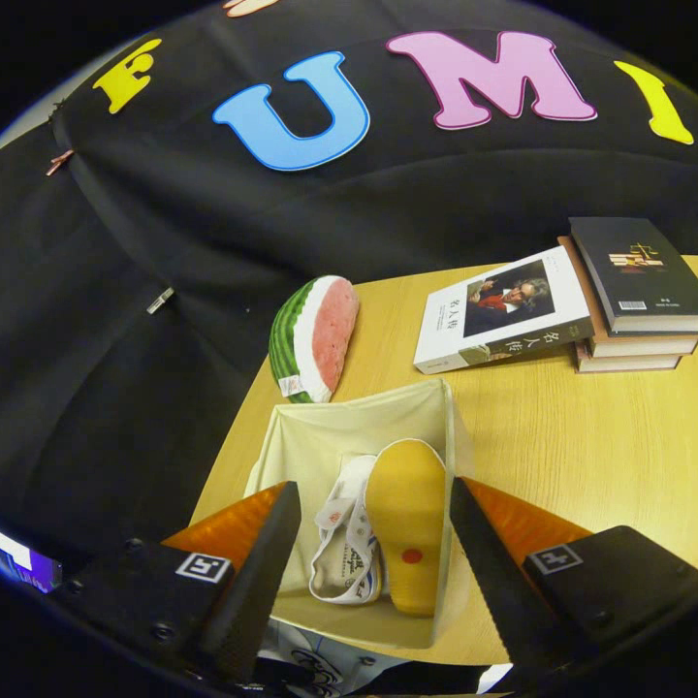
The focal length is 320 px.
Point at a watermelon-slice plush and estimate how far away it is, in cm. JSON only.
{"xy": [312, 326], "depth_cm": 53.0}
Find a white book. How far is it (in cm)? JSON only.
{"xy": [515, 311], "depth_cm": 40.0}
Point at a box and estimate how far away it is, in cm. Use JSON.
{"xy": [321, 434], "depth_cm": 35.0}
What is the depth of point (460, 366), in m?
0.458
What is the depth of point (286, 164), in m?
0.553
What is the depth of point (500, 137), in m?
0.427
